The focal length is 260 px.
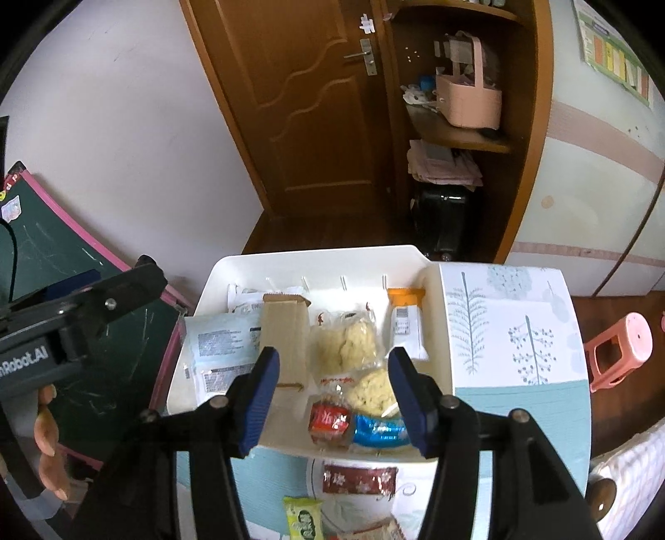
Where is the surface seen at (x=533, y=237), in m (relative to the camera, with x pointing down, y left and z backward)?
(-0.174, -0.720, -0.691)

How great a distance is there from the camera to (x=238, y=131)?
3.795 ft

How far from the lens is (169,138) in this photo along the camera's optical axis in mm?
769

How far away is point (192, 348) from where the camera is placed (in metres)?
0.263

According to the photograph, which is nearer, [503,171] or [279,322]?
[279,322]

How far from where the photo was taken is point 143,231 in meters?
0.734

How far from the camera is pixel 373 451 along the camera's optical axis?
8.82 inches

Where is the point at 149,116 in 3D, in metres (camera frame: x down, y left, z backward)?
(-0.664, 0.719, -0.623)

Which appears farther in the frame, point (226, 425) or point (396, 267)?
point (396, 267)

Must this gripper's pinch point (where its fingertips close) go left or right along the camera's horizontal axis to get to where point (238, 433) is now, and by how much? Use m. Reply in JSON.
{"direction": "left", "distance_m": 0.030}

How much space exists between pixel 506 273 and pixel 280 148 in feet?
4.324

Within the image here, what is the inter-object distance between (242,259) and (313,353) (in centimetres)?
17.4

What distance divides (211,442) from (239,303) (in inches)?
12.48

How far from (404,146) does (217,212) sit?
39.67 inches

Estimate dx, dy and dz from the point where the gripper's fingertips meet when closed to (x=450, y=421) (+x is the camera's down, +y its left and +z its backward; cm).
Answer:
(0.4, -3.4, 6.6)

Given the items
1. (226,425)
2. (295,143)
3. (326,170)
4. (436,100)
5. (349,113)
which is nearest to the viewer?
(226,425)

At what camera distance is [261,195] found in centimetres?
152.8

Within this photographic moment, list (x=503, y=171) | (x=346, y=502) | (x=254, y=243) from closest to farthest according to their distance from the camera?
(x=346, y=502) → (x=503, y=171) → (x=254, y=243)

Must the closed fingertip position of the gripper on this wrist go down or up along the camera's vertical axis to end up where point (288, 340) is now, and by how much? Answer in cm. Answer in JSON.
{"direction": "down", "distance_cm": 2.7}

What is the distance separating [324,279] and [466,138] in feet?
1.992

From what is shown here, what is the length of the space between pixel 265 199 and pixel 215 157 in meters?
0.520

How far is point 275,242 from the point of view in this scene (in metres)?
1.510

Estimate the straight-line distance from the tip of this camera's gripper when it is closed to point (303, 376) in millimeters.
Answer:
150

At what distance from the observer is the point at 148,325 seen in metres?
0.511

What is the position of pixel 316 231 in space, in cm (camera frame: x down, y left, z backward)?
(-33.1, 10.3, -150.6)

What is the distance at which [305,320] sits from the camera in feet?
1.019

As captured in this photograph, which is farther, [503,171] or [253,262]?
[503,171]
